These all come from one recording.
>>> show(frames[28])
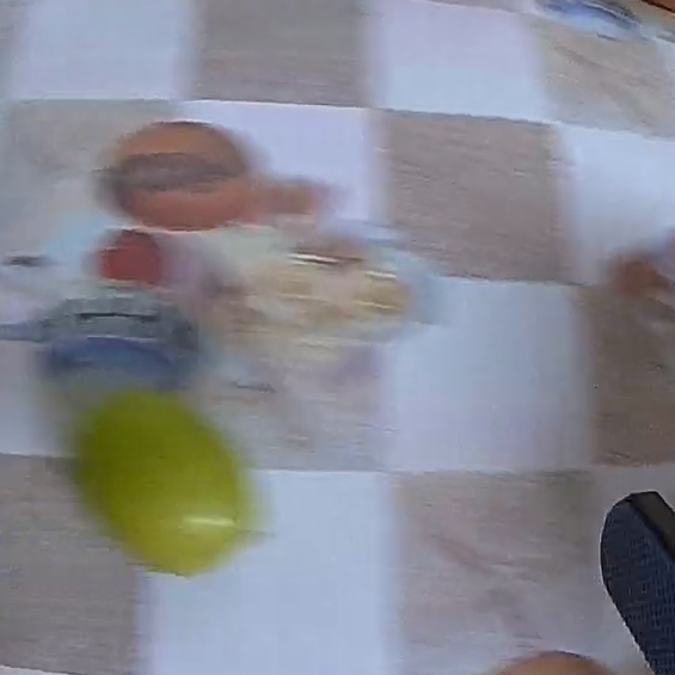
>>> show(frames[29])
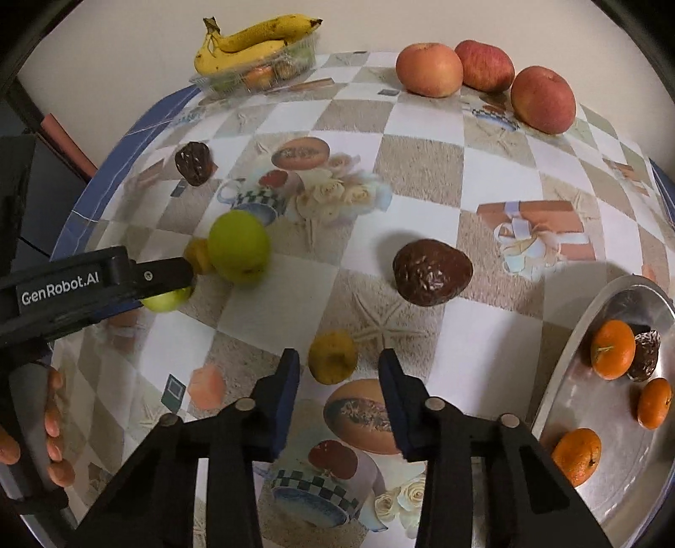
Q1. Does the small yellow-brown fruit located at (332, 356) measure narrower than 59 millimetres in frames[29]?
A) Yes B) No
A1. A)

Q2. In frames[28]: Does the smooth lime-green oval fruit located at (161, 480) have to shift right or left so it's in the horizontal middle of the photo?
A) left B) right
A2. B)

